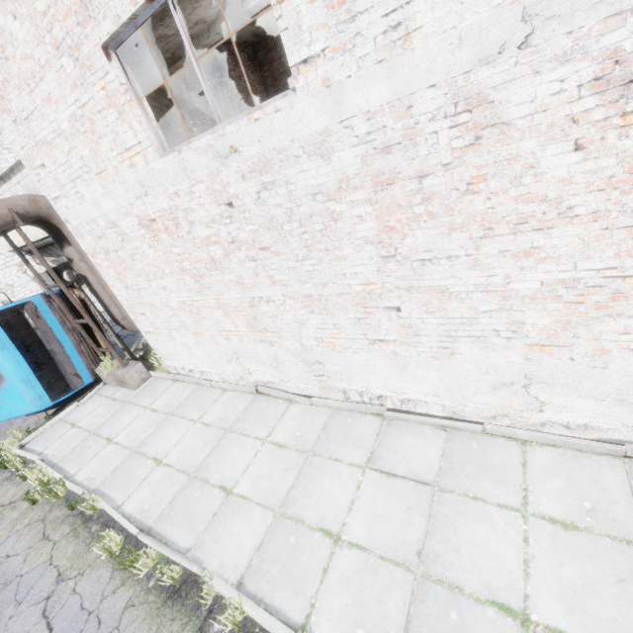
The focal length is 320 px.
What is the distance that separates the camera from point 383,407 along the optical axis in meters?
5.43

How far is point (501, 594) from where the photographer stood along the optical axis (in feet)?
10.3

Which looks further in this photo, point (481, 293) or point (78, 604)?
point (78, 604)

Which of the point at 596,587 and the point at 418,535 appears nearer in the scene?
the point at 596,587

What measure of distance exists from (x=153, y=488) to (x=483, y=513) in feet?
17.6

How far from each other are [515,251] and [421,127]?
5.15 ft

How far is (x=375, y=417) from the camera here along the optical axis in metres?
5.48

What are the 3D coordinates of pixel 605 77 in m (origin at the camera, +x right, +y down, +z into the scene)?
(2.14, -1.76, 2.34)

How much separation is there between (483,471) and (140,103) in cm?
693

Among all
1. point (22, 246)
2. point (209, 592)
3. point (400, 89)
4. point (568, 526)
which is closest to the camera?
point (400, 89)

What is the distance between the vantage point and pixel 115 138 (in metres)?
4.94

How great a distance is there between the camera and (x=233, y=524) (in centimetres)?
461

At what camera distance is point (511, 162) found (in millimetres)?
2869

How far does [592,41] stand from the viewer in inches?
89.4

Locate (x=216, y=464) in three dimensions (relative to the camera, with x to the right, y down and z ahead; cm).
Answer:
(-182, 268, 573)

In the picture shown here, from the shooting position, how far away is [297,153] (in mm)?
3738

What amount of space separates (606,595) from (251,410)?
5.54 meters

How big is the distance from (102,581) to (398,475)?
4.52 meters

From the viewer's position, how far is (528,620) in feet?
9.64

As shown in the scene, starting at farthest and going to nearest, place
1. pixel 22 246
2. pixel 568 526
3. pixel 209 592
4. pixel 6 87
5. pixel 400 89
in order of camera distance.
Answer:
1. pixel 22 246
2. pixel 6 87
3. pixel 209 592
4. pixel 568 526
5. pixel 400 89

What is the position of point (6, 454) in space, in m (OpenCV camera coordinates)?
(-7.50, 3.34, 7.66)

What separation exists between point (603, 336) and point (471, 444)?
218 centimetres

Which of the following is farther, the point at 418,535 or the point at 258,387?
the point at 258,387
